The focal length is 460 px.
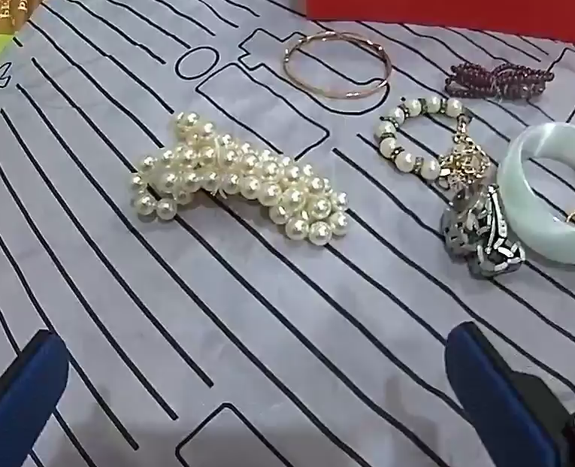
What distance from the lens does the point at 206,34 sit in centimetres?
26.8

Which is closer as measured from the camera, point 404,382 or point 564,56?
point 404,382

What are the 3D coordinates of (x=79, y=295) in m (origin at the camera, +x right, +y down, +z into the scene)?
(-0.089, 0.028, 0.184)

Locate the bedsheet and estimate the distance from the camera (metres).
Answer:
[253,457], 0.150 metres

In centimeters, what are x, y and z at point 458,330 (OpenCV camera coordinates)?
(4.5, 2.6, 11.5)

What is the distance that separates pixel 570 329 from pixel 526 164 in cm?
8.8

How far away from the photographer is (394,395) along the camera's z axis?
160mm

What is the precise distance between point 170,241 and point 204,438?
0.281 feet

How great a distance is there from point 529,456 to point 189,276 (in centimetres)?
14.8

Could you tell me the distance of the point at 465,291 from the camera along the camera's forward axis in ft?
0.591

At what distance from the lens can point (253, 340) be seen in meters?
0.174

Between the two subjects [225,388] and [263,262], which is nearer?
[225,388]

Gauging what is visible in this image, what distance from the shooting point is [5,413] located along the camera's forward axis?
0.249 ft

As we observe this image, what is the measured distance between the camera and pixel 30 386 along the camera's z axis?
0.089 m

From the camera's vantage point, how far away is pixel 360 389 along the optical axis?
16.2cm

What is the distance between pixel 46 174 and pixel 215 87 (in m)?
0.103

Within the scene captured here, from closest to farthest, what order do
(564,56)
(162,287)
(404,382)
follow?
(404,382) < (162,287) < (564,56)

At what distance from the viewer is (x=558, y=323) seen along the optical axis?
0.169 meters
